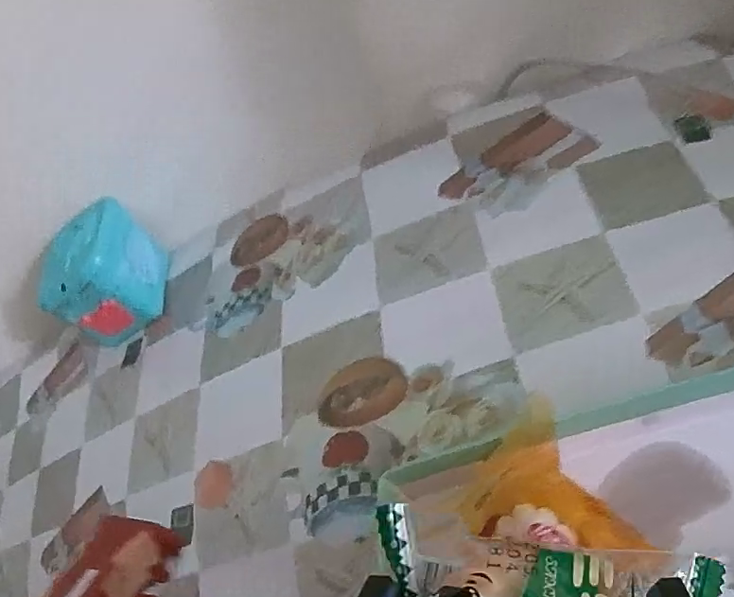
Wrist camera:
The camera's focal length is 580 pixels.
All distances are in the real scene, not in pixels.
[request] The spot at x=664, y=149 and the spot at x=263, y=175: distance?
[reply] Going straight from the spot at x=664, y=149 to the spot at x=263, y=175 covers 293 millimeters.
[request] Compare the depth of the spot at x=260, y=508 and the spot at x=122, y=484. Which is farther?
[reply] Of the spot at x=260, y=508 and the spot at x=122, y=484, the one sitting further away is the spot at x=122, y=484.
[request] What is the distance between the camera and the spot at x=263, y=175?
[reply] From the lens, the spot at x=263, y=175 is about 457 millimeters away.
